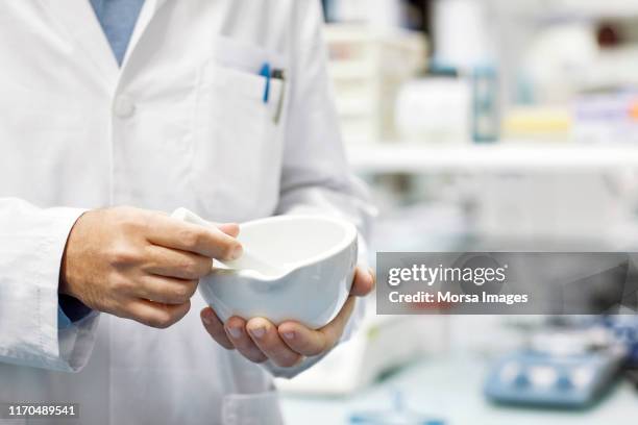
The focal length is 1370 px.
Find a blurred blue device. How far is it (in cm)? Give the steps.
Position in the image: (553, 378)
Edges: (485, 384), (617, 372)
Size in pixels = sqrt((617 - 485)^2 + (384 - 372)^2) = 133 px
Real size ≈ 18.5 cm
Distance from the camera = focal length * real size / size in pixels = 1370 * 18.5 / 133 = 190.6 cm
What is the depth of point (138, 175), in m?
1.406
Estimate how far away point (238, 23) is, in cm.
149.3
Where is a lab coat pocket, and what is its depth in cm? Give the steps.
Position in the image: (237, 144)
Edges: (235, 69), (239, 219)
Size in pixels = sqrt((239 - 235)^2 + (219 - 69)^2) = 150 px
Real size ≈ 16.1 cm
Distance from the camera = focal length * real size / size in pixels = 1370 * 16.1 / 150 = 147.0 cm
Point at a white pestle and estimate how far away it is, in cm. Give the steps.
Position in the image: (241, 260)
Edges: (175, 210), (277, 275)
Size in pixels = sqrt((277 - 175)^2 + (275 - 210)^2) = 121 px
Real size ≈ 11.4 cm
Distance from the camera = focal length * real size / size in pixels = 1370 * 11.4 / 121 = 129.1 cm
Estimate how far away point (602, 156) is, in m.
2.169
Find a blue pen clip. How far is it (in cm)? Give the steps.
Position in the image: (267, 77)
Edges: (266, 63), (267, 102)
Size in pixels = sqrt((267 - 266)^2 + (102 - 63)^2) = 39 px
Real size ≈ 4.3 cm
Distance from the camera = focal length * real size / size in pixels = 1370 * 4.3 / 39 = 151.1 cm
